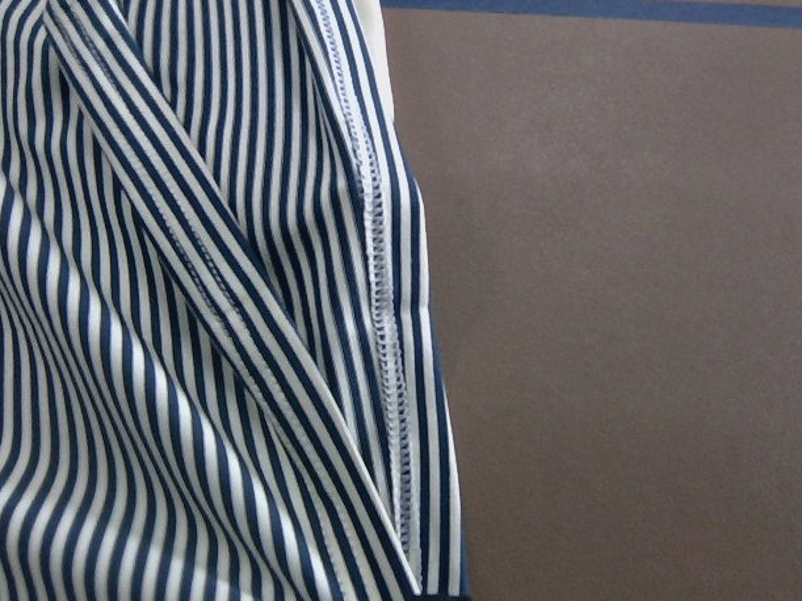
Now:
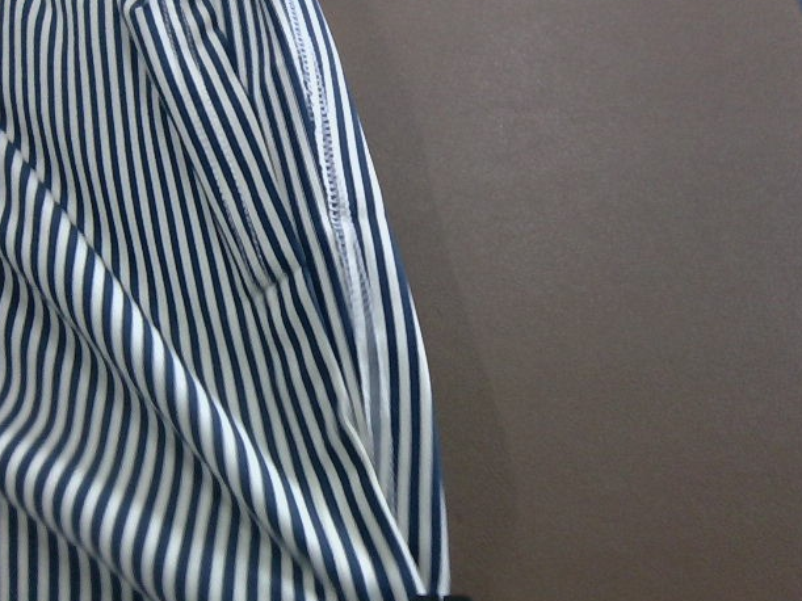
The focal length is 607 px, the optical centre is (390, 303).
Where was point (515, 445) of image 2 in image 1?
out of view
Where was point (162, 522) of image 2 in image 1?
out of view
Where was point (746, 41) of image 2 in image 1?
out of view
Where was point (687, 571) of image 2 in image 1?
out of view
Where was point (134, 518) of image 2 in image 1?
out of view
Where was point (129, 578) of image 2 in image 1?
out of view
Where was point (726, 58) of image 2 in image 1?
out of view
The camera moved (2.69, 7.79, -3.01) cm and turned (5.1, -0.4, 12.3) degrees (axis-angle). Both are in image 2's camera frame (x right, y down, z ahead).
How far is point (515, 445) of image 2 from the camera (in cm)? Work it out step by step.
In image 1: out of view, so can't triangulate
Depth ~ 18.8 cm
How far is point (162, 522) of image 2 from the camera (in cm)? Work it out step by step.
In image 1: out of view, so can't triangulate
Depth ~ 18.0 cm
